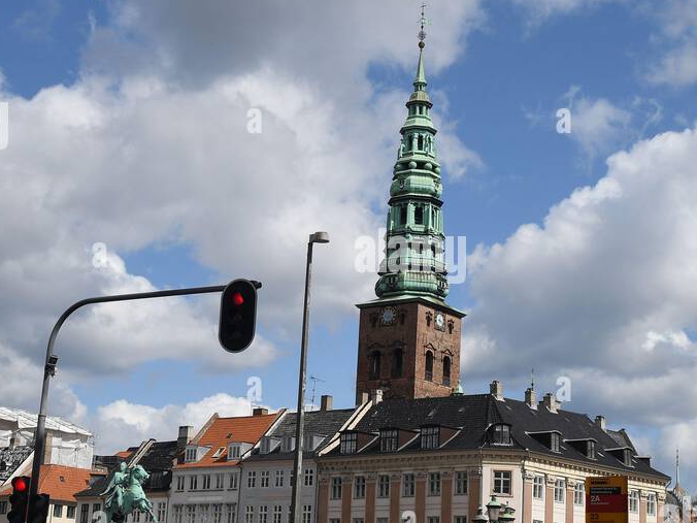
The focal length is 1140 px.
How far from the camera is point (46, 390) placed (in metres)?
20.0

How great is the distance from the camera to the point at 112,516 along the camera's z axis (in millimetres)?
41962

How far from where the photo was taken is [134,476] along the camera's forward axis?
146ft

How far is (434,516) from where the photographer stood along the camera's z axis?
7812 centimetres

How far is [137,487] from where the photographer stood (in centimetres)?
4428

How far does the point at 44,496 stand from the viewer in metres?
19.6

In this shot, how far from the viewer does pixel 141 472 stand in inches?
1786
